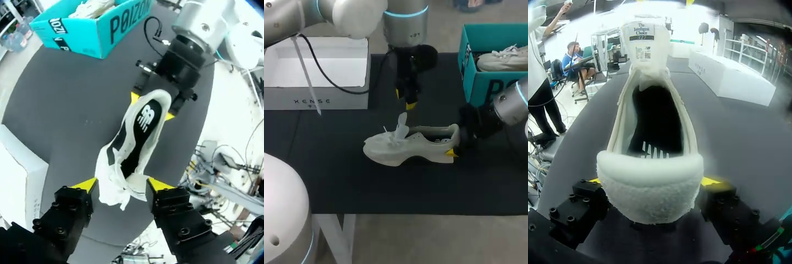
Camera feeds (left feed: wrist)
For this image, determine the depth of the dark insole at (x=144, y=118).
10.5 inches
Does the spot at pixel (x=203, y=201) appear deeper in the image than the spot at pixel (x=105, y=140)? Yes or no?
yes
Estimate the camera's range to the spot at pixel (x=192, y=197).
31.9 inches
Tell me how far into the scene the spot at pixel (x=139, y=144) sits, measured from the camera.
10.6 inches
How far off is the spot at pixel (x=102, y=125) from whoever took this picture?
11.8 inches
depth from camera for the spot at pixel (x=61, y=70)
11.2 inches
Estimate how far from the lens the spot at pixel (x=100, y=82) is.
11.8 inches
